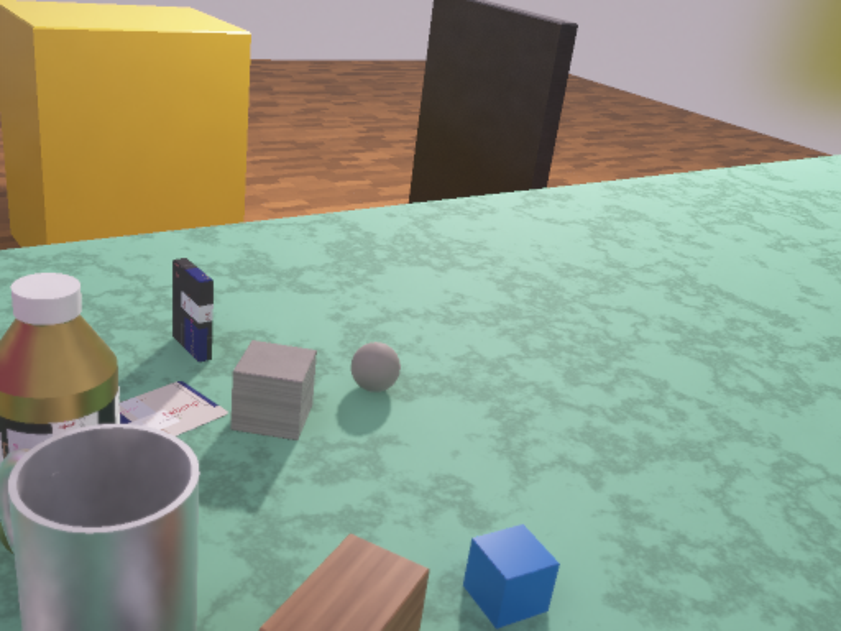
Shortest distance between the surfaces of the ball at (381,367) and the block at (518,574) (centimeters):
18.1
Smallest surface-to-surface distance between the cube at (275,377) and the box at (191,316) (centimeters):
5.7
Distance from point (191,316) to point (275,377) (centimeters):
12.0
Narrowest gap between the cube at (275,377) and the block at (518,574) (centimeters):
15.6
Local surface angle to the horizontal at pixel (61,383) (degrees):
58
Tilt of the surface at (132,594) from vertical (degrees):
0
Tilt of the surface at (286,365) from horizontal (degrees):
0
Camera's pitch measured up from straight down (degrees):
65
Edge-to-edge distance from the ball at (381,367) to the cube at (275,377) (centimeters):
3.4
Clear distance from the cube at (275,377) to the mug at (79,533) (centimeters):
15.5
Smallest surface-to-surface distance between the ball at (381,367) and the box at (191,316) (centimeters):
10.4
